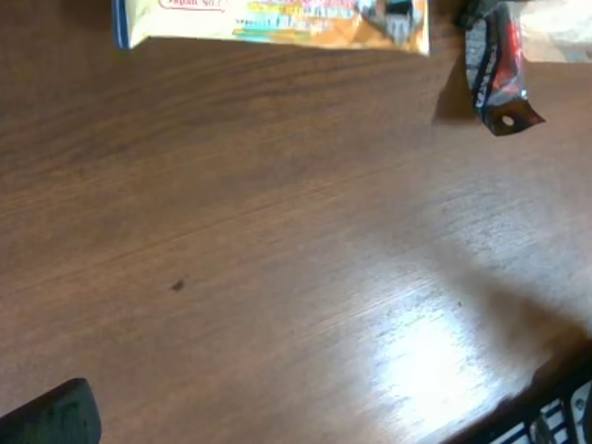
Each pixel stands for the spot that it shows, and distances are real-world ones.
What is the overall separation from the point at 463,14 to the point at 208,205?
250 millimetres

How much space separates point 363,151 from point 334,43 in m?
0.080

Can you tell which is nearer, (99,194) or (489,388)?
(99,194)

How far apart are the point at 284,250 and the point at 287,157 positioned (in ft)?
0.216

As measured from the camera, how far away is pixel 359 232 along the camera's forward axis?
1.231ft

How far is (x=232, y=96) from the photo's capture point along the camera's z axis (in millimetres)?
335

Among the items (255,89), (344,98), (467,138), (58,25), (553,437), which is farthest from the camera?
(553,437)

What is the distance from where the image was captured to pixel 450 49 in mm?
390

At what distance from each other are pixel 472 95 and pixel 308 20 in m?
0.159

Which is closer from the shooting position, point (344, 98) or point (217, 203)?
point (217, 203)

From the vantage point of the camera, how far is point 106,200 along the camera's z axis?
315 millimetres

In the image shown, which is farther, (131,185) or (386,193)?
(386,193)

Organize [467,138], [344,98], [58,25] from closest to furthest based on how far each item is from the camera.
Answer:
1. [58,25]
2. [344,98]
3. [467,138]

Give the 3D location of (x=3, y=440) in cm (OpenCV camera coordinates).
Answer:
(-4.2, 3.1, 7.4)

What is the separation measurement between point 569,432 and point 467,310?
0.562 feet

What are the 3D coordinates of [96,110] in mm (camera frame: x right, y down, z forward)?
(-118, -67, 310)

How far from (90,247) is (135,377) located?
0.290 feet

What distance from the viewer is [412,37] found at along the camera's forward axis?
35.8 cm

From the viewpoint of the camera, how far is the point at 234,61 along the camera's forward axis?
33.4 centimetres

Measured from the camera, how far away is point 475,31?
38.0 centimetres

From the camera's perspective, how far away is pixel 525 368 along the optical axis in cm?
44.5

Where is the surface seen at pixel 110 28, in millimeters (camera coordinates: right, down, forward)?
(-110, -116, 308)

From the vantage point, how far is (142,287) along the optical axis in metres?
0.326
